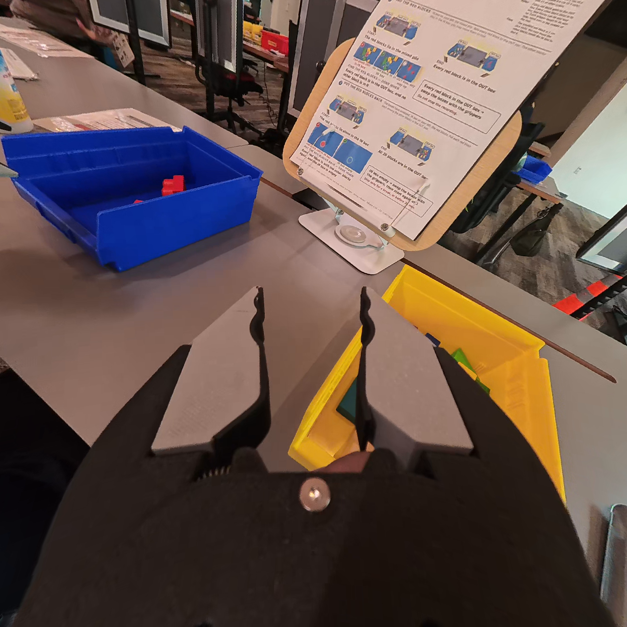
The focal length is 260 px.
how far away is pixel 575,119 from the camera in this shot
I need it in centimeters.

approx. 479.7 cm

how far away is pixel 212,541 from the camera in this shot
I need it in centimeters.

approx. 4.4 cm

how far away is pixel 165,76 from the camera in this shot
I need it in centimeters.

approx. 373.4 cm

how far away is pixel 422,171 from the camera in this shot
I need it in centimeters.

approx. 41.0 cm

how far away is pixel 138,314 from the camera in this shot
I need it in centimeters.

approx. 34.3 cm

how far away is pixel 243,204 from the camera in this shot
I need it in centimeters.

approx. 49.2 cm

